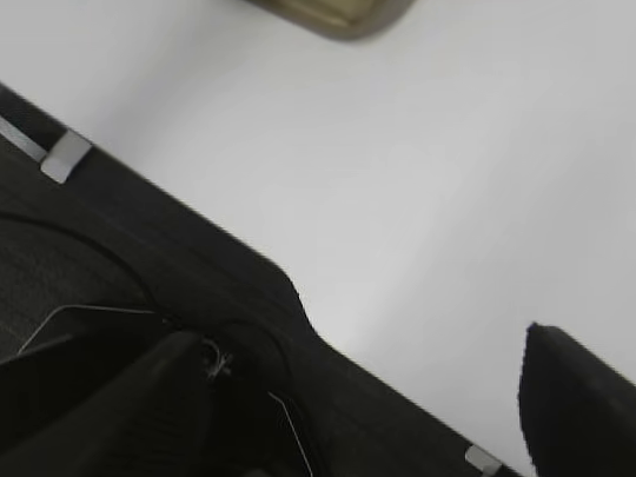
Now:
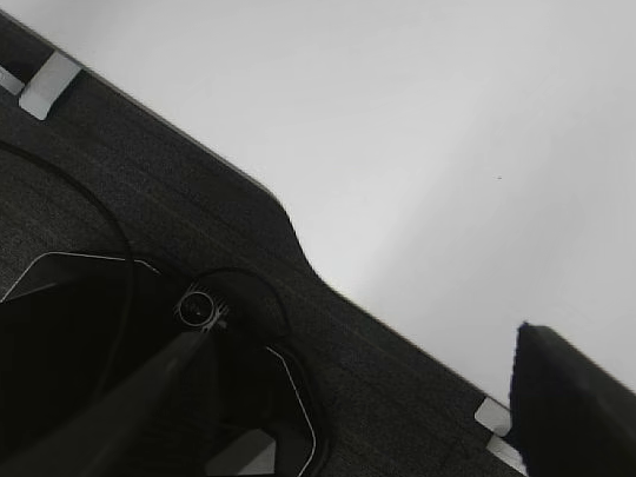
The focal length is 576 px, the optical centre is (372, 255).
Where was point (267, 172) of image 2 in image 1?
[278, 252]
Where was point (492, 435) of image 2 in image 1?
[482, 474]
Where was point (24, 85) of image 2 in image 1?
[46, 153]
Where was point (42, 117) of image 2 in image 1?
[62, 181]
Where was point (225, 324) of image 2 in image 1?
[229, 371]
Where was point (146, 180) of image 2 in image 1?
[157, 237]
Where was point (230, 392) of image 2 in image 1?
[233, 436]
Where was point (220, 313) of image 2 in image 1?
[225, 361]
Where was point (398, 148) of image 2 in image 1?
[381, 232]
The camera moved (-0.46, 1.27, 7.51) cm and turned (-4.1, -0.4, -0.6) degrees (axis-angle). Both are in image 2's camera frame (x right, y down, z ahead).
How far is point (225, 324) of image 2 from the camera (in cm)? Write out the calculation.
Same point in image 1: (229, 371)
Lens distortion: small
Without the rotation = (229, 371) rotated by (4.1, 0.4, 0.6) degrees = (234, 327)
Disparity in x = 234 - 225 = 9 px, too small to triangulate
Estimated depth ≈ 81.5 cm
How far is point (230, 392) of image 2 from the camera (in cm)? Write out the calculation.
Same point in image 1: (233, 436)
Lens distortion: small
Without the rotation = (233, 436) rotated by (4.1, 0.4, 0.6) degrees = (238, 390)
Disparity in x = 238 - 230 = 8 px, too small to triangulate
Estimated depth ≈ 81.1 cm
